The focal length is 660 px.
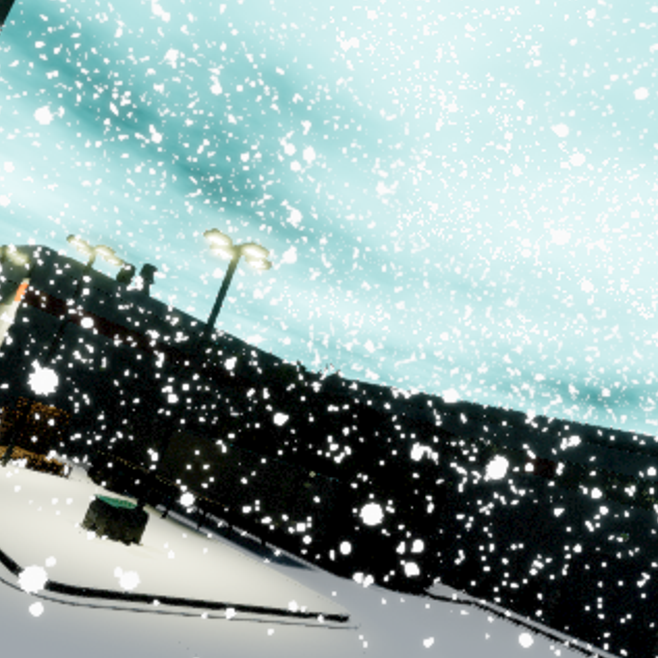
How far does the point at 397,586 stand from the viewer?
30525 millimetres

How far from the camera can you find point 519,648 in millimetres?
25889

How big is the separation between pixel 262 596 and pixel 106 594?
556cm

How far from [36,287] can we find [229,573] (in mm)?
24792

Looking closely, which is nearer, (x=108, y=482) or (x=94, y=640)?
(x=94, y=640)

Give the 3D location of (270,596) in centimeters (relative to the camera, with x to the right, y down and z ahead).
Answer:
(-164, 793, 1935)

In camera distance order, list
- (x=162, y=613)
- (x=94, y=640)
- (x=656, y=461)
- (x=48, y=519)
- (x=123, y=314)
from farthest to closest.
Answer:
(x=123, y=314) > (x=656, y=461) > (x=48, y=519) > (x=162, y=613) > (x=94, y=640)

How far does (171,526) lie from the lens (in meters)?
26.6

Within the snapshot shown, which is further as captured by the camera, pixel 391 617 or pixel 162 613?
pixel 391 617

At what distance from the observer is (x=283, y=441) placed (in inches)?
1440

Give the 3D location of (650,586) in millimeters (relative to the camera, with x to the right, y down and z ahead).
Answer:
(15862, 12743, 31397)

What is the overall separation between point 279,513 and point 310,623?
32.1ft

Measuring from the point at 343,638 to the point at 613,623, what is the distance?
20230mm

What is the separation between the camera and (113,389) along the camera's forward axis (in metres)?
42.8

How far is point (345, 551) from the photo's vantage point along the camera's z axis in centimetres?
825

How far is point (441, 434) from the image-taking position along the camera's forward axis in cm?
3540

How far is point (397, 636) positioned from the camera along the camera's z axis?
20865 millimetres

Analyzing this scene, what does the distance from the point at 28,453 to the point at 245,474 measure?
9442 mm

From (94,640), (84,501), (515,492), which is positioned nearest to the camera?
(94,640)

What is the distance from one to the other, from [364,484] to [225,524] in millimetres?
8215

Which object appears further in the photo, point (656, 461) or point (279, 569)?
point (656, 461)

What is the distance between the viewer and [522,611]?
1372 inches

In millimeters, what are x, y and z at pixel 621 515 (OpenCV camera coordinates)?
(15216, 9782, 33277)
